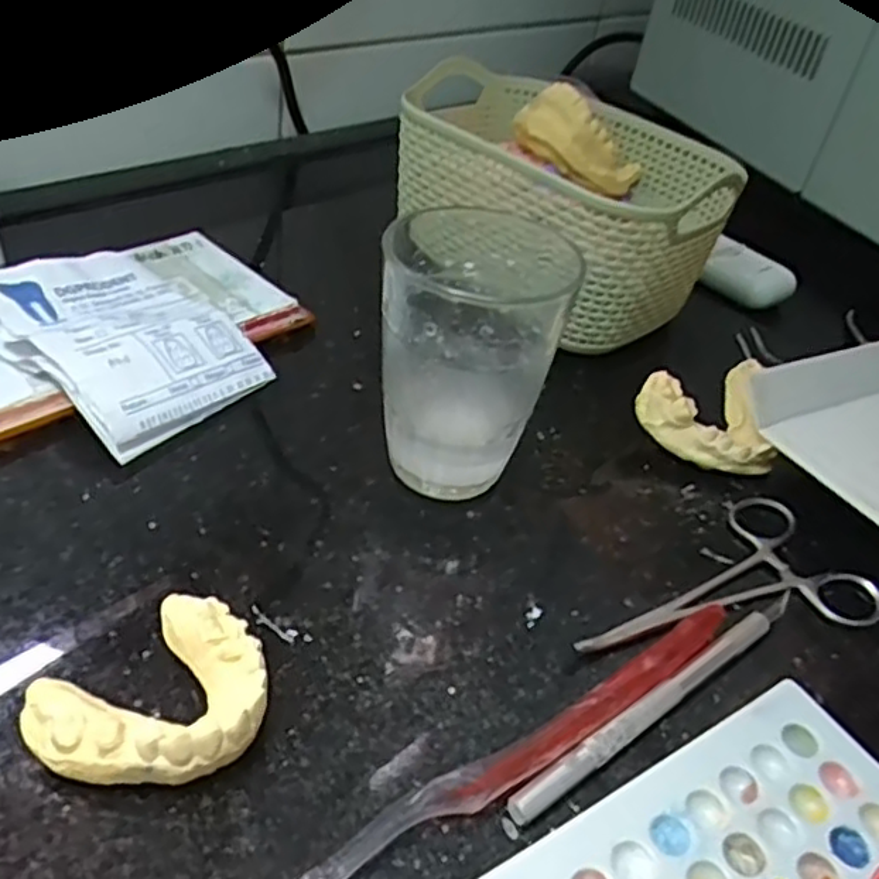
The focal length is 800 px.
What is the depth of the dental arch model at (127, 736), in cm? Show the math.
Opposite edges: (24, 691), (268, 691)
Actual size ≈ 6.7 cm
Size in the image = 268 - 24 = 244 px
Depth = focal length * actual size / size in the image = 800 * 6.7 / 244 = 22.0 cm
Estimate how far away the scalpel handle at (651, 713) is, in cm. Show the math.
Opposite edges: (503, 823), (786, 604)
Actual size ≈ 11.1 cm
Size in the image = sqrt((786 - 503)^2 + (823 - 604)^2) = 358 px
Depth = focal length * actual size / size in the image = 800 * 11.1 / 358 = 24.8 cm
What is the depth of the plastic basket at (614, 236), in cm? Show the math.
Opposite edges: (398, 116), (712, 251)
Actual size ≈ 18.2 cm
Size in the image = sqrt((712 - 398)^2 + (251 - 116)^2) = 342 px
Depth = focal length * actual size / size in the image = 800 * 18.2 / 342 = 42.6 cm
